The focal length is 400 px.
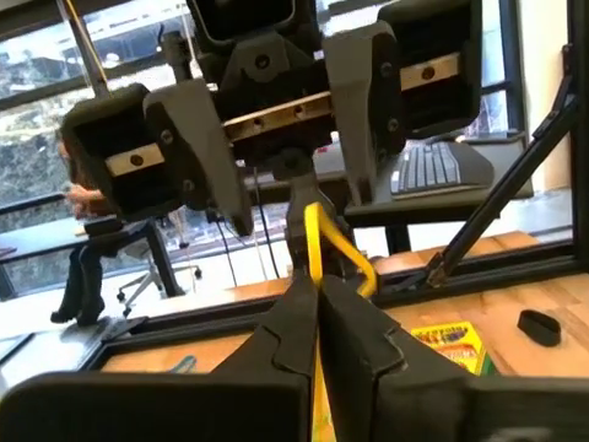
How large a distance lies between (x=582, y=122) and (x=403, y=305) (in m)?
0.318

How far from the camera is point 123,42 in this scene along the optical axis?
9.786 feet

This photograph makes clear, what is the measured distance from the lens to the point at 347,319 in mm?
78

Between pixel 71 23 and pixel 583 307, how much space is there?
11.455 feet

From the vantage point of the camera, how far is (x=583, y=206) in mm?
530

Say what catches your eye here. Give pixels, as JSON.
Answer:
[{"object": "yellow rubber band", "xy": [313, 243]}]

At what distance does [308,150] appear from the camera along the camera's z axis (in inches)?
8.20

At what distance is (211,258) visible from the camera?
2943mm

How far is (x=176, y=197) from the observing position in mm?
209

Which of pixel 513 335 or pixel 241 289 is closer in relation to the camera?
pixel 513 335

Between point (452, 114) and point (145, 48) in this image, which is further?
point (145, 48)

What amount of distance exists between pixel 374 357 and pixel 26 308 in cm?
388.9

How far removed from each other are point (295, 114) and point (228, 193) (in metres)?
0.071

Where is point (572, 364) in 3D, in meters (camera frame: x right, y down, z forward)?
(0.279, 0.144, 0.407)

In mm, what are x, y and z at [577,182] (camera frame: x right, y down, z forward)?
(365, -50, 525)

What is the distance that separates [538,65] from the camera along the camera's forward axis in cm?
286.2

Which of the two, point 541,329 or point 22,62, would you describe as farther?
point 22,62

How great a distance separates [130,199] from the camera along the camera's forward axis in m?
0.204
